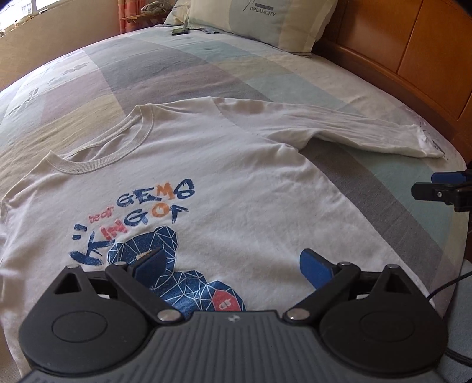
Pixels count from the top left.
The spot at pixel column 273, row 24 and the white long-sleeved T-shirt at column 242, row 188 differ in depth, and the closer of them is the white long-sleeved T-shirt at column 242, row 188.
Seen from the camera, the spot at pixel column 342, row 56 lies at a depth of 23.5 inches.
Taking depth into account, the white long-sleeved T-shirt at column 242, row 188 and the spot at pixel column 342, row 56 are 28.7 inches apart.
